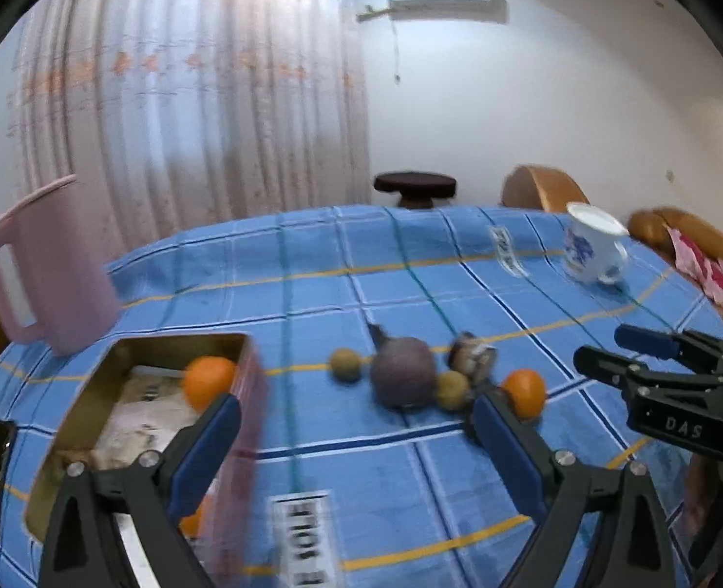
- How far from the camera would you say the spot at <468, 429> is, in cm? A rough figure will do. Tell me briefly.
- From the lens, the spot at <468, 429> is about 17 cm away.
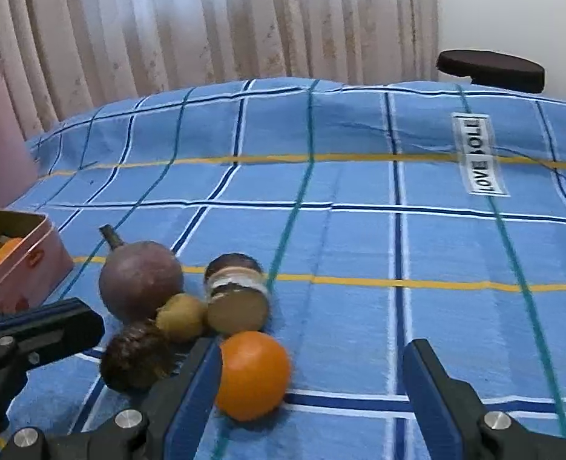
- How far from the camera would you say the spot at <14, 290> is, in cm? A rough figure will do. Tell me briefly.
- From the lens, the spot at <14, 290> is about 21 cm away.
